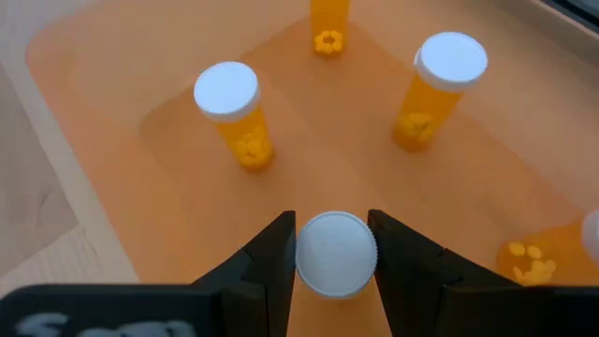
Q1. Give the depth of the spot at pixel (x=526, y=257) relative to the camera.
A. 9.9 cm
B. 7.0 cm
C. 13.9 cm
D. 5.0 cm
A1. C. 13.9 cm

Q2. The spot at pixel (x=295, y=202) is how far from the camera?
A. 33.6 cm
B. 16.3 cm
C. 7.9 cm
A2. B. 16.3 cm

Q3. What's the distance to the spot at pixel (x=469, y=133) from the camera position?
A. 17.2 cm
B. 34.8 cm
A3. A. 17.2 cm

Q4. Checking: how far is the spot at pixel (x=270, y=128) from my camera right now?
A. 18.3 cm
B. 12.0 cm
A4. A. 18.3 cm

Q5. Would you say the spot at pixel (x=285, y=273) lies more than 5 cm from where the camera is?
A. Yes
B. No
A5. A. Yes

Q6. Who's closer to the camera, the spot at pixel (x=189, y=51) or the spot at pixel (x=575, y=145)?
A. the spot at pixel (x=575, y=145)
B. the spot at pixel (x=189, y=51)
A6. A. the spot at pixel (x=575, y=145)

